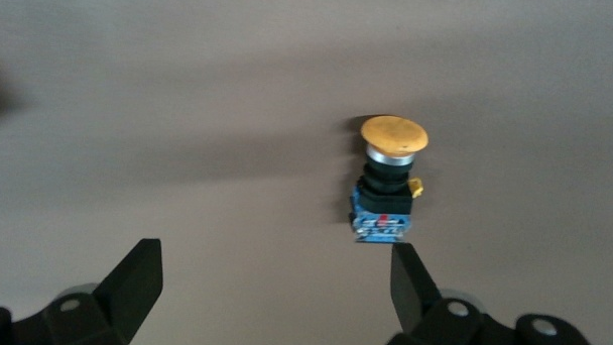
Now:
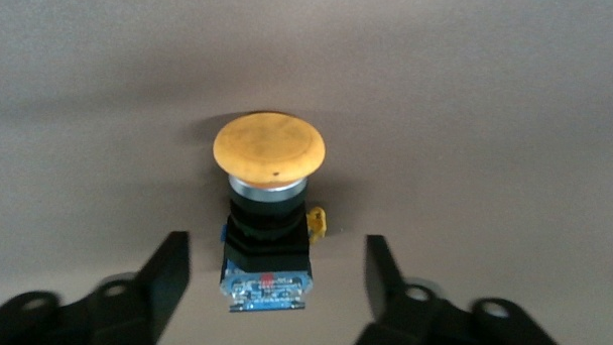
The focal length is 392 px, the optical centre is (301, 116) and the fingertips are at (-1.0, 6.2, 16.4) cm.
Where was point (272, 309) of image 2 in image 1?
[382, 242]
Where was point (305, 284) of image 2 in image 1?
[407, 225]
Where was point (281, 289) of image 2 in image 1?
[391, 227]
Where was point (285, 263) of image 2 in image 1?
[396, 208]
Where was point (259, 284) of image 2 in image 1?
[378, 223]
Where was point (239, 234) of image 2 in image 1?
[369, 188]
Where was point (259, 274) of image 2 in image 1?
[379, 215]
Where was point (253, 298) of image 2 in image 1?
[372, 232]
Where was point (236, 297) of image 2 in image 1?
[362, 231]
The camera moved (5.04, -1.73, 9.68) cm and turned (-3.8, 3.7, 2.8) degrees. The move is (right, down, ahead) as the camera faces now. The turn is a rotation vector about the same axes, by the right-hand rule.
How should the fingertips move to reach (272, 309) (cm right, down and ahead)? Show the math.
In image 1: (382, 242)
Lens distortion: small
Without the rotation = (382, 242) rotated by (3.8, -3.7, -2.8) degrees = (360, 209)
Disparity in y = 209 - 309 = -100 px
Pixels from centre = 209 - 116 = 93 px
Depth = (focal length · move down - pixels from centre · move ahead) / disparity = (392 · (-1.73) - 93 · 9.68) / (-100) = (-678.16 - 900.24) / (-100) = -1578.4 / (-100) = 15.8 cm
Right of the camera = (x - centre x) · depth / focal length = (272 - 301) · 15.8 / 392 = -1.2 cm
Down from the camera = (y - centre y) · depth / focal length = (309 - 116) · 15.8 / 392 = 7.8 cm
Offset = (right, down, depth) - fingertips = (-1.2, 7.8, 15.8) - (-1.0, 6.2, 16.4) = (-0.2, 1.6, -0.6) cm
Is that point where the fingertips would close? maybe
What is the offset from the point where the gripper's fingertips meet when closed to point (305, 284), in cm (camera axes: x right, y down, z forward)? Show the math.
In image 1: (407, 225)
Lens distortion: small
Without the rotation = (407, 225) rotated by (3.8, -3.7, -2.8) degrees = (383, 192)
Disparity in y = 192 - 284 = -92 px
Pixels from centre = 192 - 116 = 76 px
Depth = (focal length · move down - pixels from centre · move ahead) / disparity = (392 · (-1.73) - 76 · 9.68) / (-92) = (-678.16 - 735.68) / (-92) = -1413.84 / (-92) = 15.4 cm
Right of the camera = (x - centre x) · depth / focal length = (305 - 301) · 15.4 / 392 = 0.2 cm
Down from the camera = (y - centre y) · depth / focal length = (284 - 116) · 15.4 / 392 = 6.6 cm
Offset = (right, down, depth) - fingertips = (0.2, 6.6, 15.4) - (-1.0, 6.2, 16.4) = (1.2, 0.4, -1.0) cm
Is that point where the fingertips would close? yes
